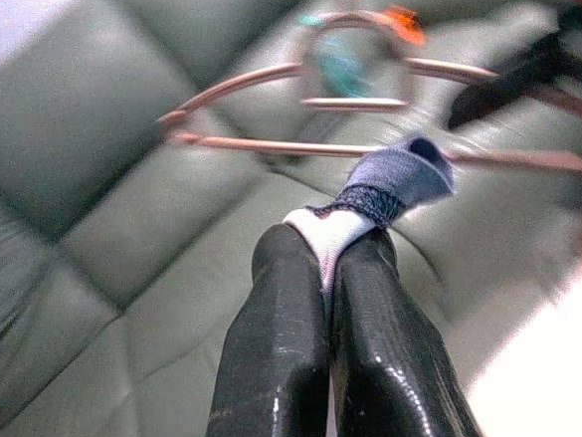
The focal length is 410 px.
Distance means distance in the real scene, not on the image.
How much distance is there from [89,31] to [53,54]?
0.094m

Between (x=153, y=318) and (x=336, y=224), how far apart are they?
84.6cm

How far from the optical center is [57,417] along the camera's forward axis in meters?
0.788

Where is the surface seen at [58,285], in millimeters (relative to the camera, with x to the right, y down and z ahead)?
(-550, 158, 927)

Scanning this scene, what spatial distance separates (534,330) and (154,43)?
108.7cm

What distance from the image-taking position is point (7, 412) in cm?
86.1

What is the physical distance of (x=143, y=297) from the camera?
925mm

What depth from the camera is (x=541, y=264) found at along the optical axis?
3.001ft

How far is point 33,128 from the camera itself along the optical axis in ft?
2.861

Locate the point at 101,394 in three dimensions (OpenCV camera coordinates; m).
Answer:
(-0.373, 0.348, 0.771)

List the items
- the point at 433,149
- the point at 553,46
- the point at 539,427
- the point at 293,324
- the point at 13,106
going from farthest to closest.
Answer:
the point at 13,106
the point at 539,427
the point at 553,46
the point at 433,149
the point at 293,324

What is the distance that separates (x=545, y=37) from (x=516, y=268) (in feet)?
2.782

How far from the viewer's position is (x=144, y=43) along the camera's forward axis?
0.950m

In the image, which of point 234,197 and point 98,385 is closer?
point 98,385

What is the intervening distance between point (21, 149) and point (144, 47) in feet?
1.197

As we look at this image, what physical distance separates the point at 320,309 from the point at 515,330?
96.0cm

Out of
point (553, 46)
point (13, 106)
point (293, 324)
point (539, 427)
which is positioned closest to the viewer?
point (293, 324)

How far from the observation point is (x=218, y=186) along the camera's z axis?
38.46 inches

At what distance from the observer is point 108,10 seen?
3.026 feet

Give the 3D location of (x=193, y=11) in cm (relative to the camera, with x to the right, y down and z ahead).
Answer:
(-23.4, -49.6, 95.4)

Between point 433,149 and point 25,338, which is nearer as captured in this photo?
point 433,149

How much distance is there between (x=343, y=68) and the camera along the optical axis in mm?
995

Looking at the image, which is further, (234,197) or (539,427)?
(234,197)
